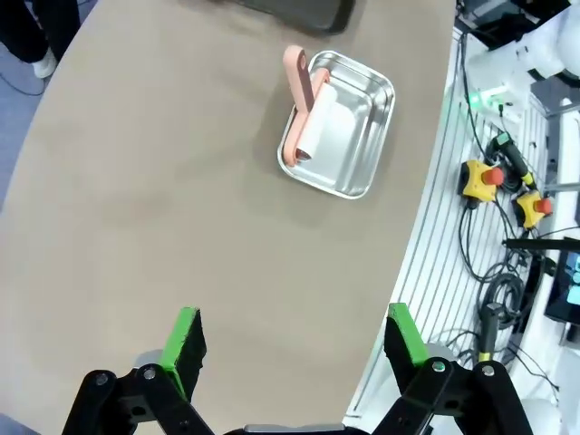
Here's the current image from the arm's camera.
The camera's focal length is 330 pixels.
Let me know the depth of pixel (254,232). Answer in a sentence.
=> It's roughly 43.5 centimetres from the lens.
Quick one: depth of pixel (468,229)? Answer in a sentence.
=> The camera is 69.0 centimetres from pixel (468,229).
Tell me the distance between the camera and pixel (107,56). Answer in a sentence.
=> I'd say 38.2 centimetres.
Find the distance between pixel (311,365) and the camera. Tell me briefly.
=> 45.5 centimetres.
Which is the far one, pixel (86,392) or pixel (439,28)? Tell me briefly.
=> pixel (439,28)
